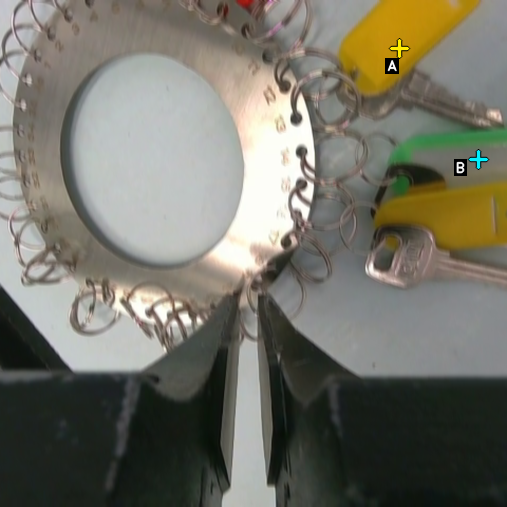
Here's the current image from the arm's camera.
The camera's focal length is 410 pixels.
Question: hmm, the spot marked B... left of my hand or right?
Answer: right

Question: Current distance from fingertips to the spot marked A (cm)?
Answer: around 9.7 centimeters

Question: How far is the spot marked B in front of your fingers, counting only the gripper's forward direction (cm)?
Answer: around 2.3 centimeters

